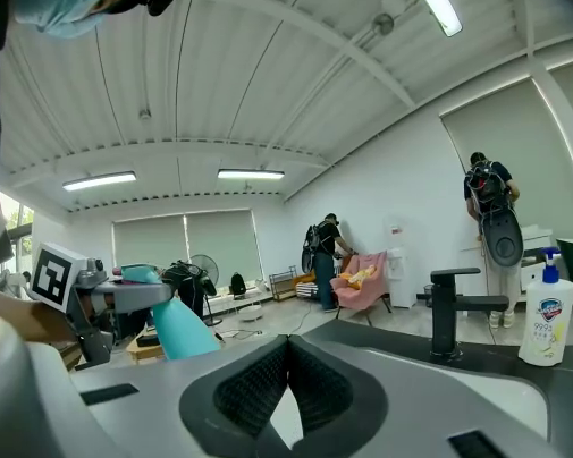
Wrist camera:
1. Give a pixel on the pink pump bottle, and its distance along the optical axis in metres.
I don't see any pink pump bottle in this image.
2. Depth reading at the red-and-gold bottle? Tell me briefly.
There isn't a red-and-gold bottle in this view.
